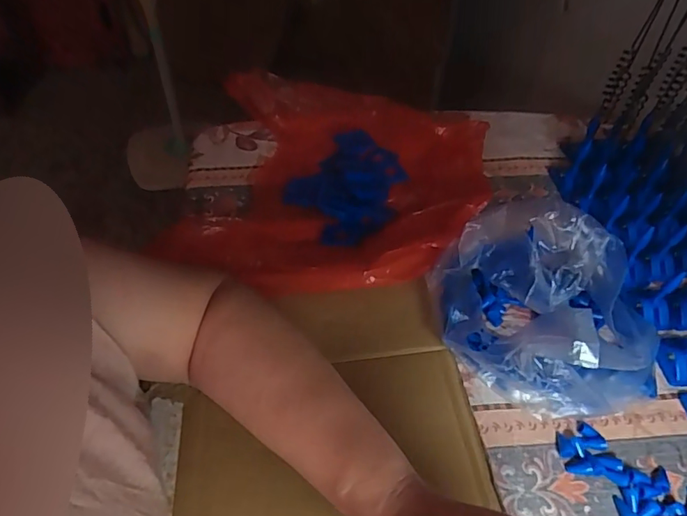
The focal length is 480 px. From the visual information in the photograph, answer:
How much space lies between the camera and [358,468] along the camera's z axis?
9.87 inches

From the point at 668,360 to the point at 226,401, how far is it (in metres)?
0.362

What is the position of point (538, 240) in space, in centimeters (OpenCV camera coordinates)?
(16.4, -1.5, 40.2)

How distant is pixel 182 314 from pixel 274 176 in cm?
26.8

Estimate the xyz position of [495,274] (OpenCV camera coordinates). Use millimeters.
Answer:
(137, 15, 429)

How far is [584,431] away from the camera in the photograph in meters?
0.363

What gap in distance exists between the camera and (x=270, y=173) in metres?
0.564

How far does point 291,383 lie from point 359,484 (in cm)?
7.0

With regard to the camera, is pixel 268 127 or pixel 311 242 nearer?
pixel 311 242

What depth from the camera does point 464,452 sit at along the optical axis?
35.4 centimetres

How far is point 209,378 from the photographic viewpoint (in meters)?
0.327

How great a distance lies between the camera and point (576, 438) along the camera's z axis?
0.359 meters

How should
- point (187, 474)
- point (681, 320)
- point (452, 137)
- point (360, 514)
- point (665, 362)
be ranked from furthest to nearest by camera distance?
point (452, 137) > point (681, 320) > point (665, 362) > point (187, 474) > point (360, 514)

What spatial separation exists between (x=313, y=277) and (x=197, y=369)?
0.439 feet

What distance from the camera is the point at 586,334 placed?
275 mm

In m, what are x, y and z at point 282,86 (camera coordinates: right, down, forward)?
(-0.078, -0.220, 0.614)

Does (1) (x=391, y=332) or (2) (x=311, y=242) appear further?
(2) (x=311, y=242)

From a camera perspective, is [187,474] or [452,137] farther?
[452,137]

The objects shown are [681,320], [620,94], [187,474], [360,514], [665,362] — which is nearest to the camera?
[360,514]

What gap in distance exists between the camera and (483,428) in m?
0.365

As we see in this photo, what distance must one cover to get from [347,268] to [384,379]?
0.100 m

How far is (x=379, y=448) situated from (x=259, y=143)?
44.5cm

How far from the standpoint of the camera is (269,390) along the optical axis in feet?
0.946
